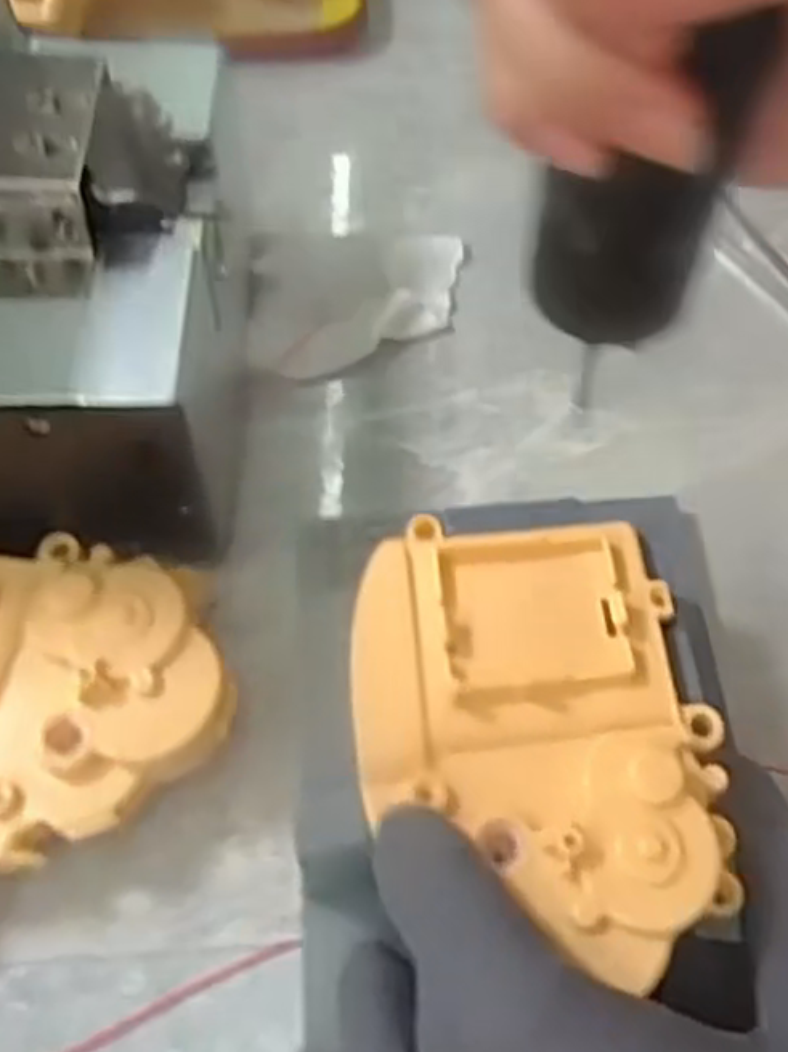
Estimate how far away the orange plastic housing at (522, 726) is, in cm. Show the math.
Opposite edges: (613, 520), (613, 989)
Actual span ~ 9.7 cm
Span in pixels = 989 - 520 = 469 px
Focal length ~ 1090 px
Distance = focal length * actual span / span in pixels = 1090 * 9.7 / 469 = 22.5 cm
